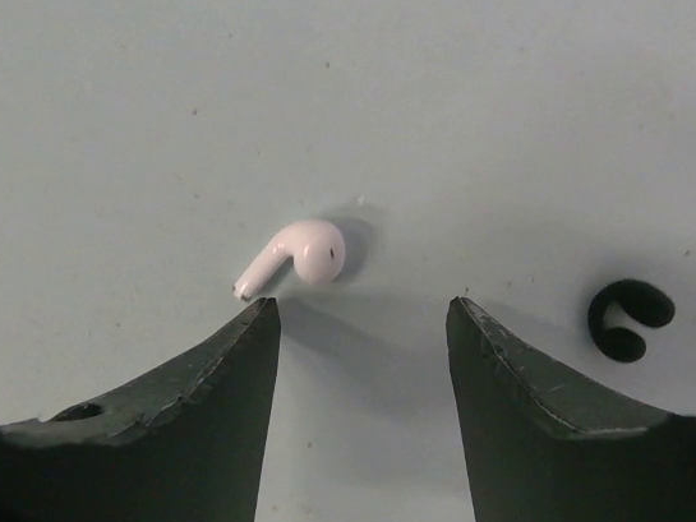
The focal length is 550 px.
> From where the camera is, is the spot at (484, 231) the more distant one compared to the spot at (84, 98)?
Yes
> How much is the distance from the spot at (84, 98) to the spot at (618, 149)? Answer in mm.
152 mm
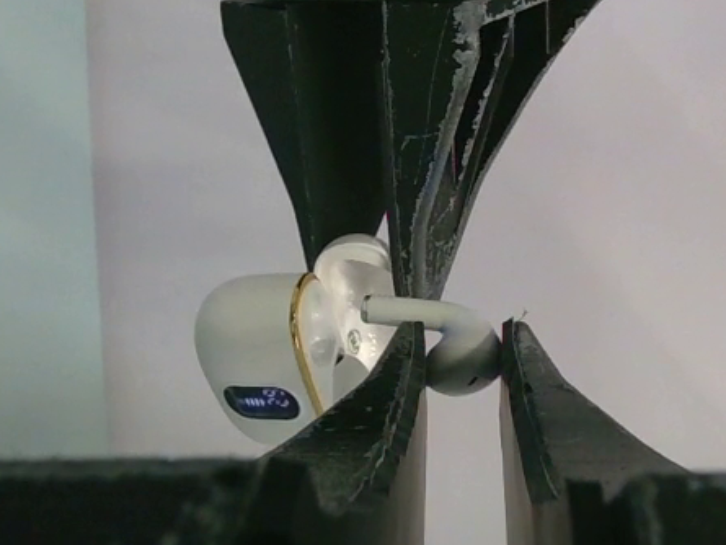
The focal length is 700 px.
> From where the camera is, is the spot at (452, 5) the more distant one compared to the spot at (10, 162)?
No
> How much is the distance from the spot at (405, 281) to the spot at (196, 447)? Answer in mm.
501 mm
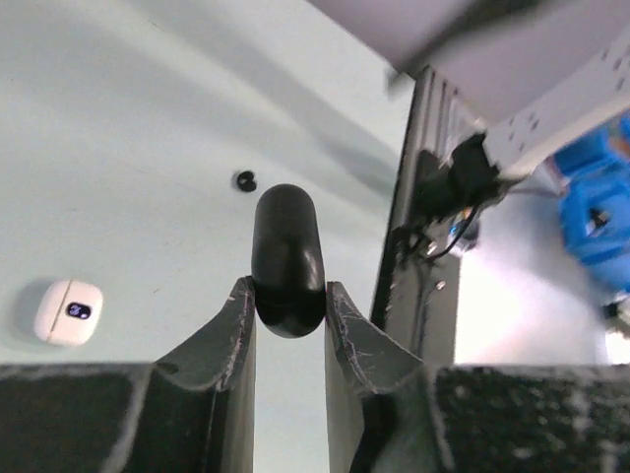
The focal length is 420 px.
> From where the camera is, is the spot at (11, 262) the more distant one compared to the spot at (598, 122)?
No
> How much is the distance from the spot at (396, 184) to the spot at (11, 262)? Answer in mm.
496 mm
